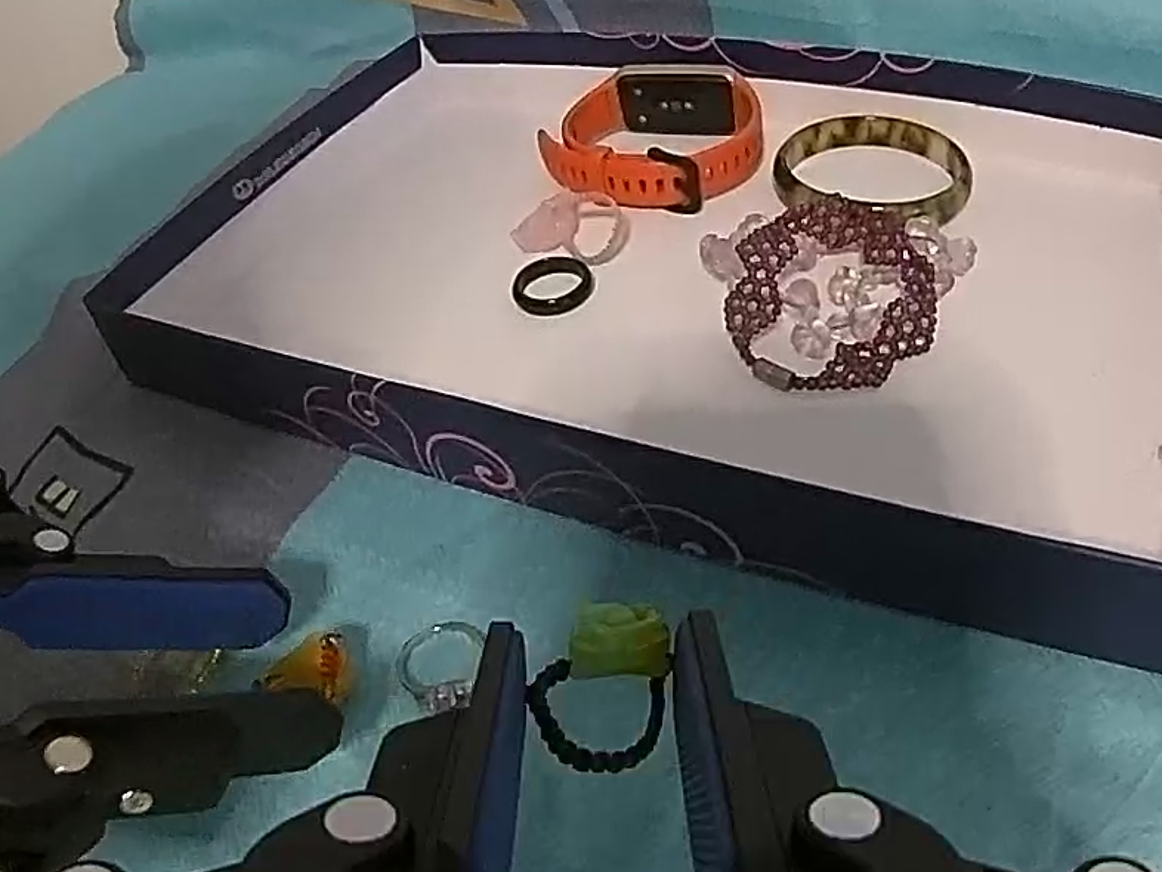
Is the navy box at [1044, 479] to the left or right of the orange watch in the image?
Right

Looking at the orange watch, would the navy box at [1044, 479] have to come closer to the camera or go farther from it to end up there?
Farther

With an aperture of 5 centimetres, is the gripper wide enough for the orange watch? Reply YES or NO.
NO

To get the navy box at [1044, 479] onto the orange watch, is the required image direction down or up?
Up

